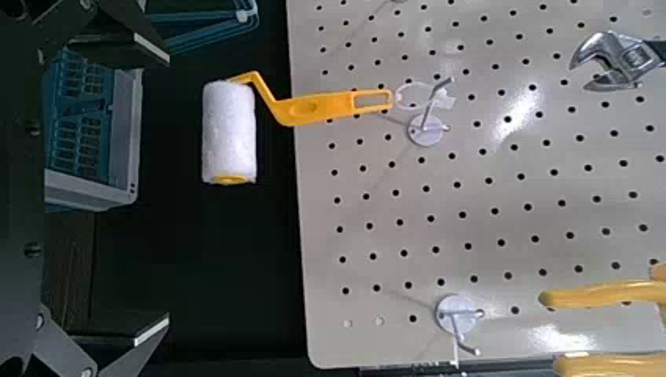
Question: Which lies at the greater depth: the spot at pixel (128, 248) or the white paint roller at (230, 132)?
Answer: spot at pixel (128, 248)

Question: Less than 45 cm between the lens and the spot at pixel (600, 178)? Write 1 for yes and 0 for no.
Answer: 1

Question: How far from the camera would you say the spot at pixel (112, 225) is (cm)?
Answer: 39.9

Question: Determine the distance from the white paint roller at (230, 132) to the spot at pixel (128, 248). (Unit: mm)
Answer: 229

